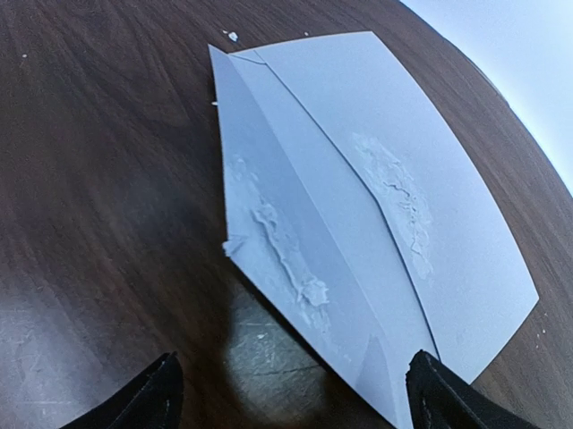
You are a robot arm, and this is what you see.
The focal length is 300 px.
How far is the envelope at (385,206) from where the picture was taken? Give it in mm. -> Around 145mm
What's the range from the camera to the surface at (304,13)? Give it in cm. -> Around 18.5cm
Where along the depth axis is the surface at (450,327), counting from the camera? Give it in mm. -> Around 132mm
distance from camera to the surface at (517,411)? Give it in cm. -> Around 12.5cm
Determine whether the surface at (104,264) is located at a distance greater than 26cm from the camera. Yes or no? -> No
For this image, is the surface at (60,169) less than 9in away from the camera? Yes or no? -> Yes
